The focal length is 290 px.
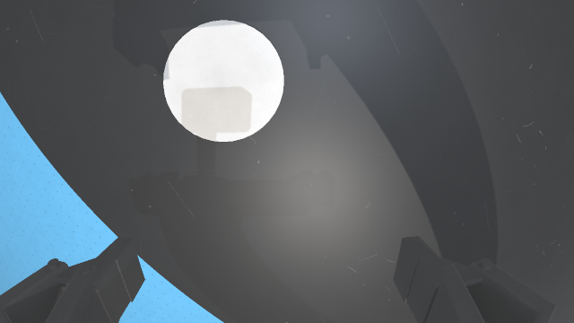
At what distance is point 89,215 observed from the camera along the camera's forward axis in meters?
0.969

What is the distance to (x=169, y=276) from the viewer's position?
278 mm

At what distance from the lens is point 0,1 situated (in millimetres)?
166

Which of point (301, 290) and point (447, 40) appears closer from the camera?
point (447, 40)

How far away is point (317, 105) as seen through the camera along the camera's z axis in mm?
223

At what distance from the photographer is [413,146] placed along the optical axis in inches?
9.35

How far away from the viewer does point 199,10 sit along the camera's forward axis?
0.194 m

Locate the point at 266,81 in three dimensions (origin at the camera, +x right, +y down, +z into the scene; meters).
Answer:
(-0.015, -0.060, 0.212)

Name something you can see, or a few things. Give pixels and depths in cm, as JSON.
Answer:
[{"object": "coaster", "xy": [223, 81], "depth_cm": 21.0}]

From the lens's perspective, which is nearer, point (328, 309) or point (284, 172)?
point (284, 172)

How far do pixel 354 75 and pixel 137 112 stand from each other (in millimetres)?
178

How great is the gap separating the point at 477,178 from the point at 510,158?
4.9 cm

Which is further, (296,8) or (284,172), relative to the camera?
(284,172)

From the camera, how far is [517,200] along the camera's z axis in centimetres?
26.5

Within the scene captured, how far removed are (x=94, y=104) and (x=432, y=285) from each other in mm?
268

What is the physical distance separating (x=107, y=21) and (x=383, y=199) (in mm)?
287

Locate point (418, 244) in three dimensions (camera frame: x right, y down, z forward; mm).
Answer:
(47, 30, 94)

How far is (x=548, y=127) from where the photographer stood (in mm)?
235
